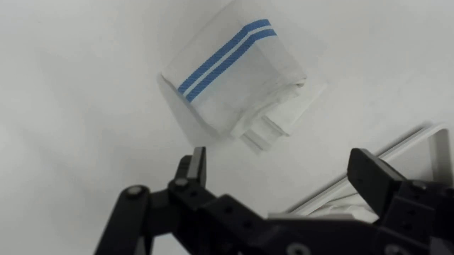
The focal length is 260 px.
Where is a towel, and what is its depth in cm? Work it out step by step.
Location: (237, 85)
Edge pixels: (201, 30), (269, 110)
Apparent span = √((269 − 201)² + (110 − 30)²) = 105 px
Physical span ≈ 13.8 cm
Depth = focal length × physical span / apparent span = 260 × 13.8 / 105 = 34.2 cm
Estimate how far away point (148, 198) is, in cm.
10.3
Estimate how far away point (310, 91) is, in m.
0.41
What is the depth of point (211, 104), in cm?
33.9
